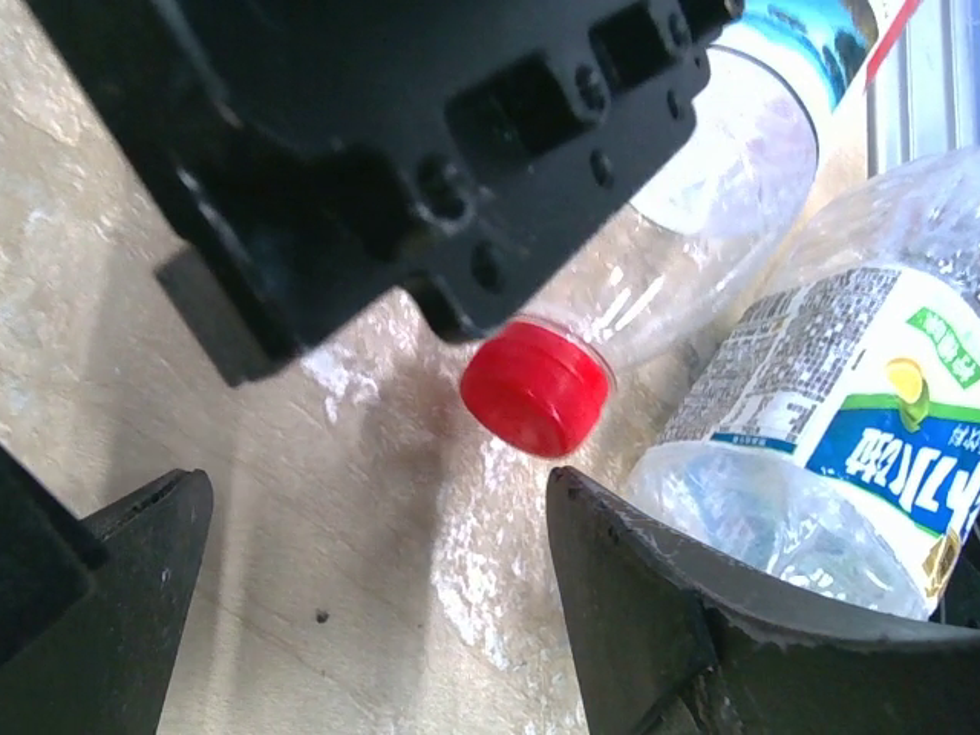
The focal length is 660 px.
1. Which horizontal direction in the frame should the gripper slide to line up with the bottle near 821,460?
right
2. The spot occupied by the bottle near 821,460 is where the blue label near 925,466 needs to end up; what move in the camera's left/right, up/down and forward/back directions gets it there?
2.9 centimeters left, 0.2 centimeters up, 0.6 centimeters back
